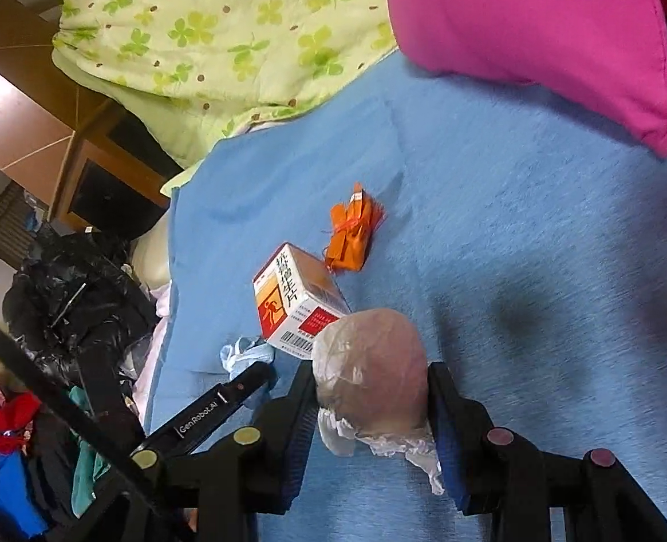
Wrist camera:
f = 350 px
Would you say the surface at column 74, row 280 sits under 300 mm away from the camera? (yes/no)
No.

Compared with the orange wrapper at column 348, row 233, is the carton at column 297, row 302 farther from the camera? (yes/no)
No.

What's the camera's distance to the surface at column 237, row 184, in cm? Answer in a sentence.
The surface at column 237, row 184 appears at a camera distance of 56.2 cm.

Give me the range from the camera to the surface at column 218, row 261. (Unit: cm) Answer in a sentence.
The range from the camera to the surface at column 218, row 261 is 53.4 cm.

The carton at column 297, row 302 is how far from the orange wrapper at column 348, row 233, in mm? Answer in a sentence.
The distance of the orange wrapper at column 348, row 233 from the carton at column 297, row 302 is about 74 mm.

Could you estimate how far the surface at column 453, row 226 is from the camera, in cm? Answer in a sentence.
The distance from the camera to the surface at column 453, row 226 is 21.7 cm.

